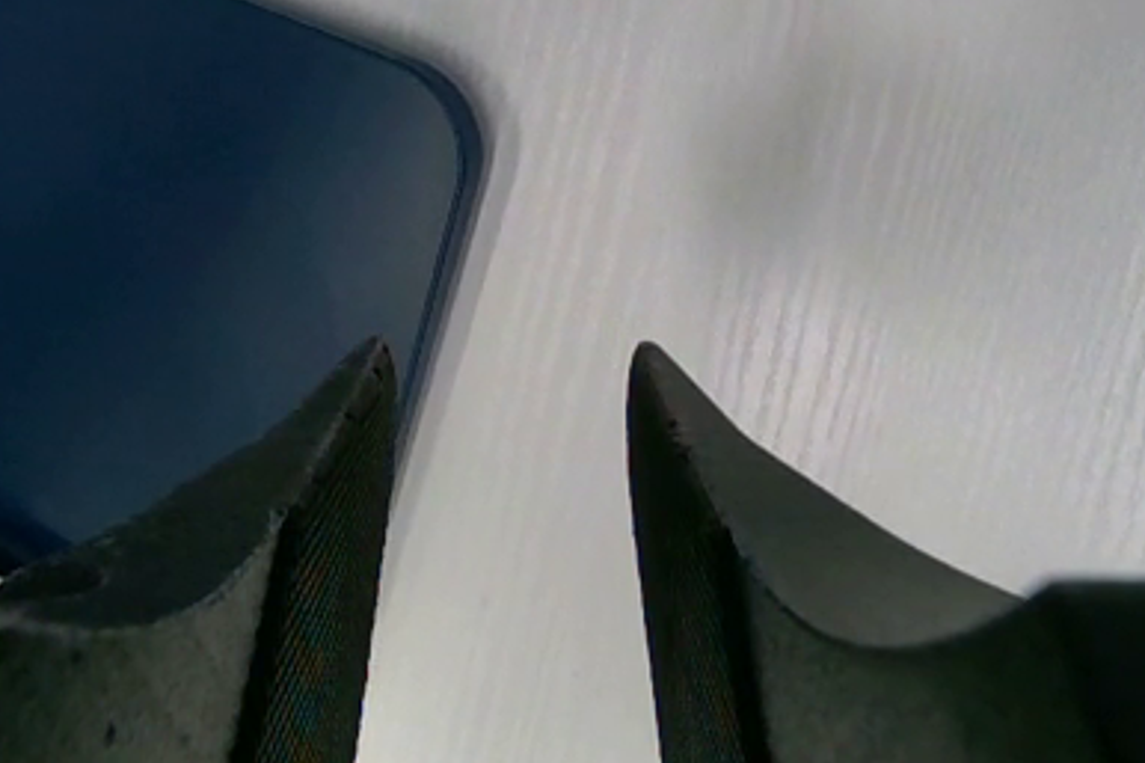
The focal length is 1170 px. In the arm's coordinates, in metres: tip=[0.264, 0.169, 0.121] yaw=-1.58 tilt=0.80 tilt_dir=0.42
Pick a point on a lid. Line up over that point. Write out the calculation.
Lid: at (132, 197)
Going straight down, the gripper lands at: (710, 234)
Error right in the image ≈ -0.153 m
Error up in the image ≈ -0.001 m
Image right, in the arm's axes = (cos(yaw), sin(yaw)) = (cos(-1.58), sin(-1.58)) = (-0.009, -1.000)
Image up, in the arm's axes = (-sin(yaw), cos(yaw)) = (1.000, -0.009)
Move = error right × image right + error up × image up = -0.153 × (-0.009, -1.000) + (-0.001) × (1.000, -0.009) = (0.000, 0.153) m
New position = tip + move = (0.264, 0.169) + (0.000, 0.153) = (0.264, 0.322) m
Length of the move = √(0.000² + 0.153²) = 0.153 m
Already lined up (within 0.02 m)? 0.153 ≥ 0.02, so no
